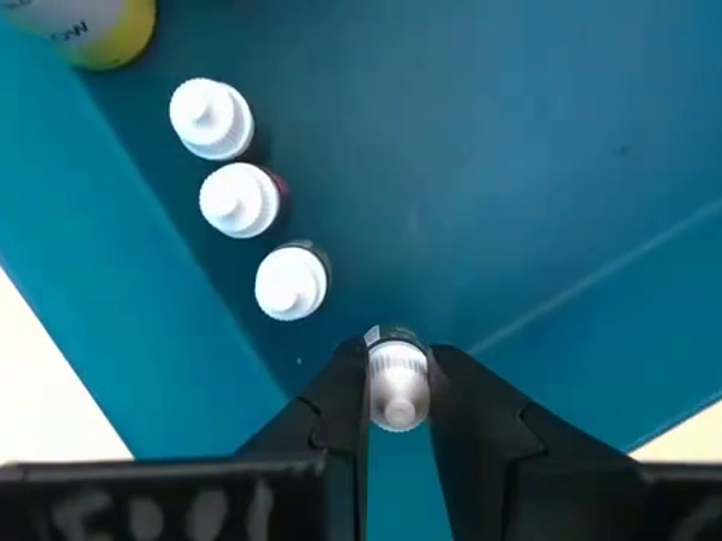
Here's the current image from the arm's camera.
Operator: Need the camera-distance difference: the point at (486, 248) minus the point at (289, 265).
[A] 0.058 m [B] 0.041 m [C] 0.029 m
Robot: B
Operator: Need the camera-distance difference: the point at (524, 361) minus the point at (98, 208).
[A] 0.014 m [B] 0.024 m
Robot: B
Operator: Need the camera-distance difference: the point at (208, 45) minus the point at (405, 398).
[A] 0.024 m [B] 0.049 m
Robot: B
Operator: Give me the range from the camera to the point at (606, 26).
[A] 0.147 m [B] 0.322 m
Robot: A
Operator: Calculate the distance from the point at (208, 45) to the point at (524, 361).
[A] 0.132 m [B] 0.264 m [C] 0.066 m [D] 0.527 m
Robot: A
